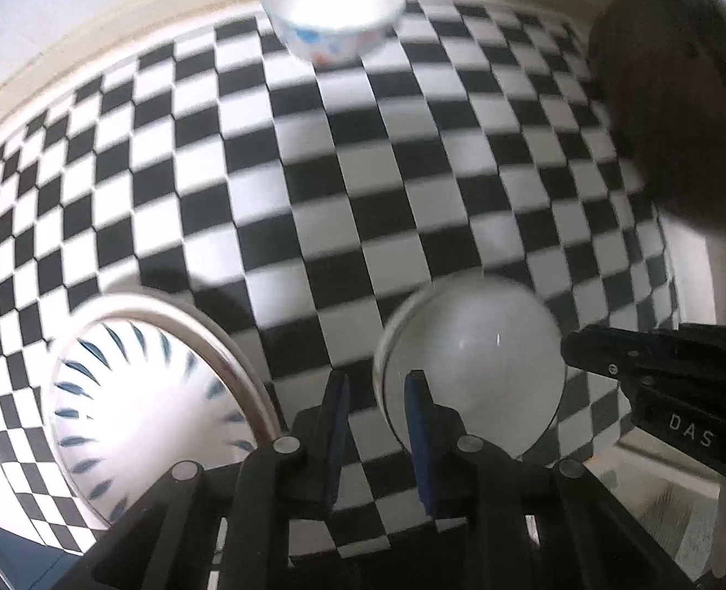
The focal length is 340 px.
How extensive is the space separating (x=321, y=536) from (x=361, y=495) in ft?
0.183

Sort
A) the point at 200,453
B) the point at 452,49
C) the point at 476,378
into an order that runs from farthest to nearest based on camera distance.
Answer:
the point at 452,49 > the point at 200,453 > the point at 476,378

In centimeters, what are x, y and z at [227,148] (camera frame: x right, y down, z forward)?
(-10.9, -11.6, 23.5)

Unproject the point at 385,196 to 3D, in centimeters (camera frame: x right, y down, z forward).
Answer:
(1.8, -7.7, 25.6)

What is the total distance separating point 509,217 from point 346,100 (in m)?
0.172

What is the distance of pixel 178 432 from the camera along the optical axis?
0.719ft

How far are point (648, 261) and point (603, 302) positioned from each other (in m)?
0.105

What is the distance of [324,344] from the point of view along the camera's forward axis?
0.242m

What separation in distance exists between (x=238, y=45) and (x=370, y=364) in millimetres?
311

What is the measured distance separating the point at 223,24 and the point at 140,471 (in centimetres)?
41.9

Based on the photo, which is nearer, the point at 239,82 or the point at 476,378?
the point at 476,378

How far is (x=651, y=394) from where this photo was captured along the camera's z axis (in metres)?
0.096

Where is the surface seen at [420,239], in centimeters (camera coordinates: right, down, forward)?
(4.5, -4.4, 25.8)

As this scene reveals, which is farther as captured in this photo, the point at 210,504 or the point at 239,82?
the point at 239,82

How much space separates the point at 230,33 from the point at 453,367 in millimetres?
350

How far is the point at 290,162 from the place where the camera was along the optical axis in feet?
0.796

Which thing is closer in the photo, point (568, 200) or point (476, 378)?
point (476, 378)

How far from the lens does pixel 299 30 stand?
19.3cm

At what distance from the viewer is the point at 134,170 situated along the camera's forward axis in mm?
222

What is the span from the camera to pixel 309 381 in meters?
0.239

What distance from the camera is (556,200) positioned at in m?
0.272

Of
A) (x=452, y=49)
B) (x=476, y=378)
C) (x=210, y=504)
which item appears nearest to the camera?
(x=210, y=504)

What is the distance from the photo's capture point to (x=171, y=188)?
228 millimetres
